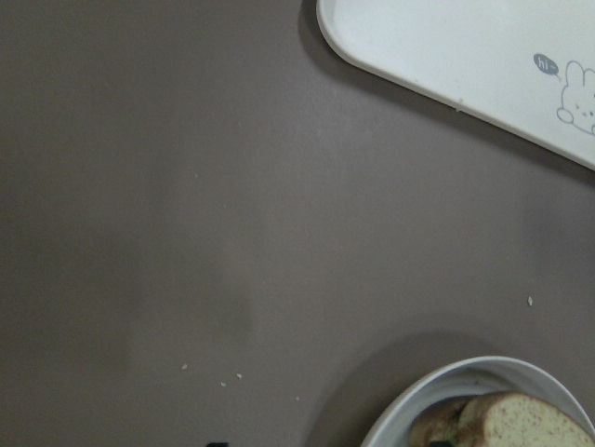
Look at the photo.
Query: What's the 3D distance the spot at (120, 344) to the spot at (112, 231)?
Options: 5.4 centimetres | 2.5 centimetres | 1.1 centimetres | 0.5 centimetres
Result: 5.4 centimetres
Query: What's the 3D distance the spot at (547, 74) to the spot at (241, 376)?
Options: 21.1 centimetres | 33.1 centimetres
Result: 33.1 centimetres
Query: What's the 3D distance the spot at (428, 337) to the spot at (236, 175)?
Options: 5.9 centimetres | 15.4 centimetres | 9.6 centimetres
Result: 15.4 centimetres
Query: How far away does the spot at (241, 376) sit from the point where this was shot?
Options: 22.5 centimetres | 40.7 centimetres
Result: 22.5 centimetres
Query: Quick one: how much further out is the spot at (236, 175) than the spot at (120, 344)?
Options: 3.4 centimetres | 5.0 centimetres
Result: 3.4 centimetres
